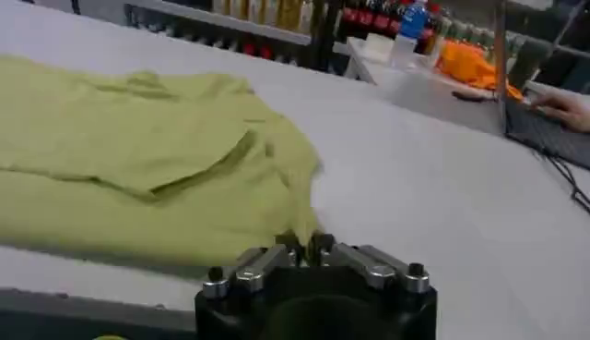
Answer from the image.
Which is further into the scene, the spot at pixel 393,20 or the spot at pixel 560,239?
the spot at pixel 393,20
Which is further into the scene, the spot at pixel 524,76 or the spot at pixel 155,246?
the spot at pixel 524,76
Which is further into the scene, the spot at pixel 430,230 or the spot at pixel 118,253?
the spot at pixel 430,230
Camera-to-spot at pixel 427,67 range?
roughly 104.5 centimeters
